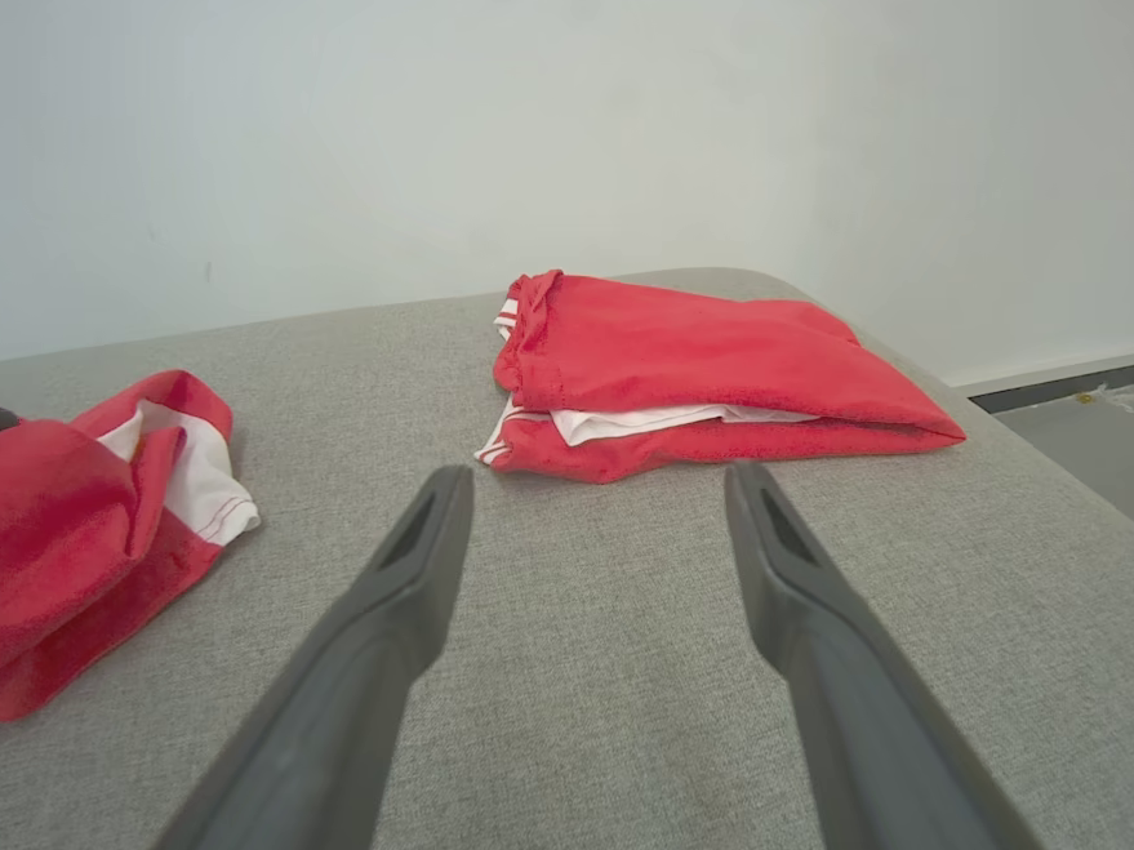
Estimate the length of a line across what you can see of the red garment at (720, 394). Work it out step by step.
Actual size ≈ 22.6 cm
Edge pixels: (494, 367), (954, 422)
Apparent size = √((954 - 494)² + (422 - 367)²) = 463 px
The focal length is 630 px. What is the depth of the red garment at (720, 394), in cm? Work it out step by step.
Distance = focal length × actual size / apparent size = 630 × 22.6 / 463 = 30.8 cm
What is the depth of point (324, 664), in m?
0.071
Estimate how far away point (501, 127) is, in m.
0.572
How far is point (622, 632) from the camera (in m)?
0.215
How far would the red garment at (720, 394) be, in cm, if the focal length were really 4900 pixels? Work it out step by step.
Distance = focal length × actual size / apparent size = 4900 × 22.6 / 463 = 239.2 cm
